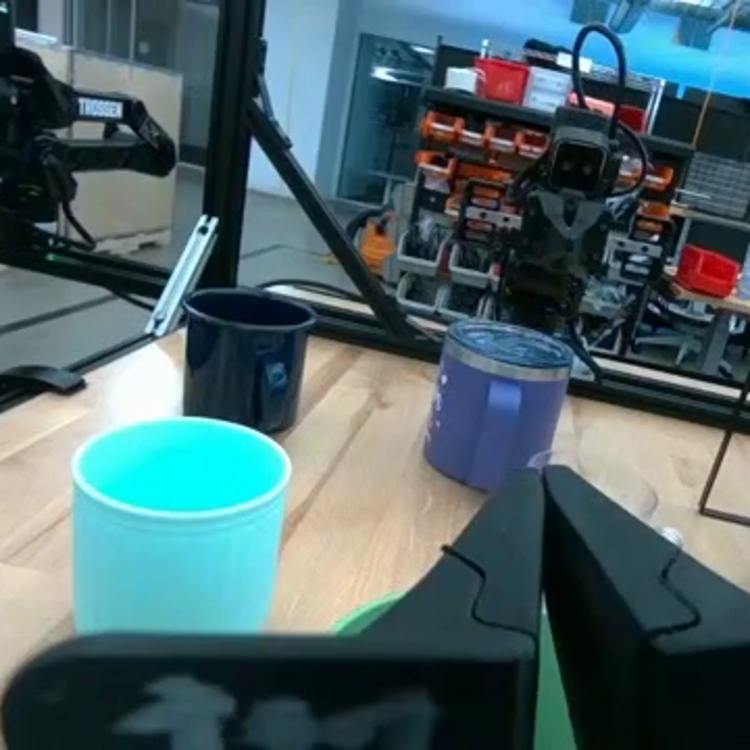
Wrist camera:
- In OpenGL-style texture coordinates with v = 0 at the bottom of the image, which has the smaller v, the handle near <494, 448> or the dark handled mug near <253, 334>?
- The handle.
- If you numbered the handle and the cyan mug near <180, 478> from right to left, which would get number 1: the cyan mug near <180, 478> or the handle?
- The handle.
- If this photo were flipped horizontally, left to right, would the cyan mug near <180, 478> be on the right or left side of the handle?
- Right.
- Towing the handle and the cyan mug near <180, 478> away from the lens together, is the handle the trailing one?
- No.
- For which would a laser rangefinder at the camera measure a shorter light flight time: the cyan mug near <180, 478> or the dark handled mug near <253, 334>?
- The cyan mug.
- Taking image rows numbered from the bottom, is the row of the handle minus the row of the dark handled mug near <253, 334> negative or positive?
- Negative.
